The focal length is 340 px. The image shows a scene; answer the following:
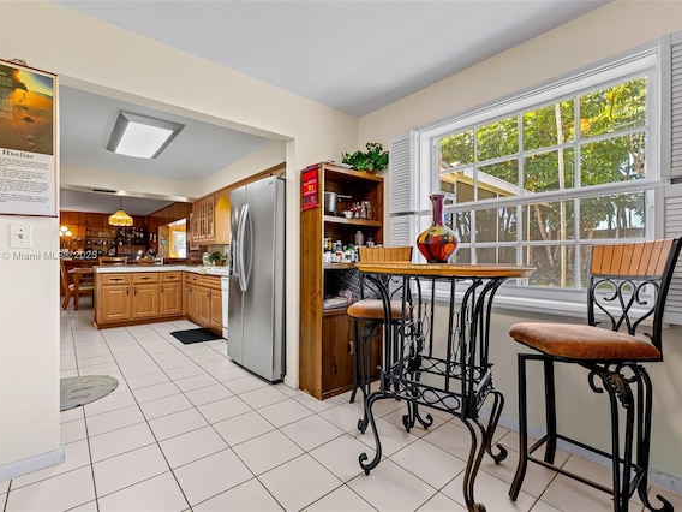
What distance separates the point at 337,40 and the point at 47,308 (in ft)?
7.87

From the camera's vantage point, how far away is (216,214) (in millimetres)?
5446

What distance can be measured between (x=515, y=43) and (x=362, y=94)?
1.19 meters

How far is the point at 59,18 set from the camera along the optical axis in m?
1.85

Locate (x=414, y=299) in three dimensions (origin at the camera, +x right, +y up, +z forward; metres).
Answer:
(0.63, -0.38, 2.91)

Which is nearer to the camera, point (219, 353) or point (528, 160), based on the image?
point (528, 160)

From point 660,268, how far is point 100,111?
4.37 m

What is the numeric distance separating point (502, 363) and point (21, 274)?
2930mm

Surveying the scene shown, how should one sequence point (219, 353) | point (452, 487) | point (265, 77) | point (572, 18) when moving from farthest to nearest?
point (219, 353) > point (265, 77) > point (572, 18) > point (452, 487)

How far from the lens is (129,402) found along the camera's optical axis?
2.54 m

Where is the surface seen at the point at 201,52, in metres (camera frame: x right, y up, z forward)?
(-1.00, 1.44, 2.34)

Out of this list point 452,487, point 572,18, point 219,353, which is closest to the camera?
point 452,487

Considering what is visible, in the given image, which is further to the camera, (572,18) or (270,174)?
(270,174)

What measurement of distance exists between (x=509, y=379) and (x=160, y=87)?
3068 millimetres

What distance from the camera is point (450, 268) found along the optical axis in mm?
1420

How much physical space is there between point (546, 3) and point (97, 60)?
2.64 metres

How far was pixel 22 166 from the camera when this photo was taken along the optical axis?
1.68 m

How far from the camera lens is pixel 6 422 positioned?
166 cm

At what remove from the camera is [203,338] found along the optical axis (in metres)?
4.43

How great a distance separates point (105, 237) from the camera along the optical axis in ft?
34.3

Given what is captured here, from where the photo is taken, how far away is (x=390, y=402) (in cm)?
268

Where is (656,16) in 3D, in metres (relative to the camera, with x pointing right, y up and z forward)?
(1.62, 1.24, 1.80)

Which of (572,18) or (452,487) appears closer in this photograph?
(452,487)
